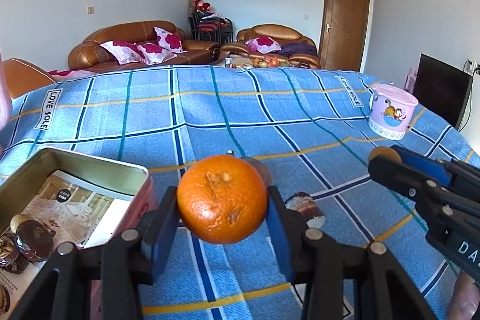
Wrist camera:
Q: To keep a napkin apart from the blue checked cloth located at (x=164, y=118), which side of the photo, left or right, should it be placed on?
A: right
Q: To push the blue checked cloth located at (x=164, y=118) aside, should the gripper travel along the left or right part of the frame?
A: left
